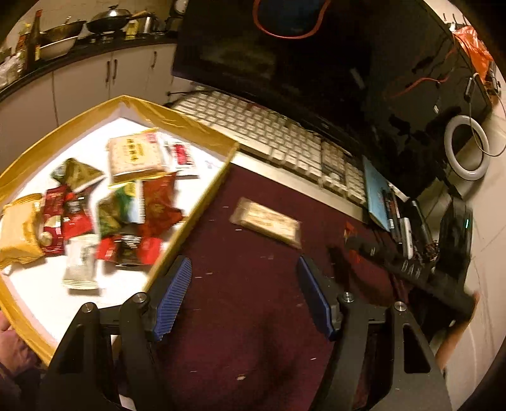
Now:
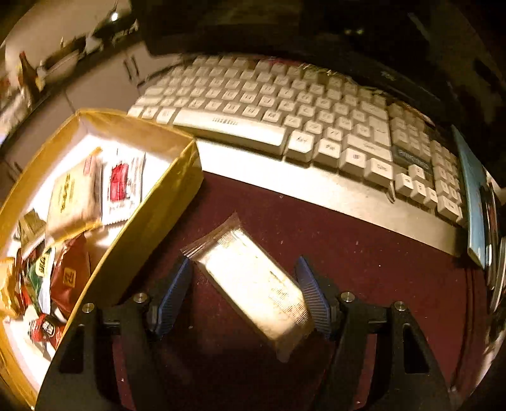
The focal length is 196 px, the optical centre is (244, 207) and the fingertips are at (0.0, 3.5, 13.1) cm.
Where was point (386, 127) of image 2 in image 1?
[319, 153]
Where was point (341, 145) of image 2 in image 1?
[296, 159]
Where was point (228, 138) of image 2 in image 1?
[242, 146]
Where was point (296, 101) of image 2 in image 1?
[274, 134]
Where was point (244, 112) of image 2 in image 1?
[249, 135]
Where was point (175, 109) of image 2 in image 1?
[209, 122]
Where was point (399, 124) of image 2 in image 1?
[326, 153]
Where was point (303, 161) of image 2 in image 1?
[277, 164]
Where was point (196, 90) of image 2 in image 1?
[219, 114]
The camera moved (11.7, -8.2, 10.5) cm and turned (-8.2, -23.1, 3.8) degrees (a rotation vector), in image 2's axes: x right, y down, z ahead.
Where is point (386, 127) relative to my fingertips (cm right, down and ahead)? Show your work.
In image 1: (319, 153)
Lens distortion: too large to triangulate
Depth by eye ≈ 14.6 cm
Right of the camera ≈ 14.4 cm
Down from the camera ≈ -8.1 cm
From the fingertips = (right, down, depth) − fingertips = (14.4, -8.1, 14.6) − (0.0, 3.5, 13.1) = (14.4, -11.6, 1.5) cm
Would closing now pinch that exact spot? no
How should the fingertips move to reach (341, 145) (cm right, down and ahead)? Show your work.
In image 1: (296, 159)
Lens distortion: too large to triangulate
Depth by eye ≈ 14.4 cm
Right of the camera ≈ 8.2 cm
Down from the camera ≈ -5.2 cm
From the fingertips = (right, down, depth) − fingertips = (8.2, -5.2, 14.4) − (0.0, 3.5, 13.1) = (8.2, -8.7, 1.3) cm
Would closing now pinch that exact spot? no
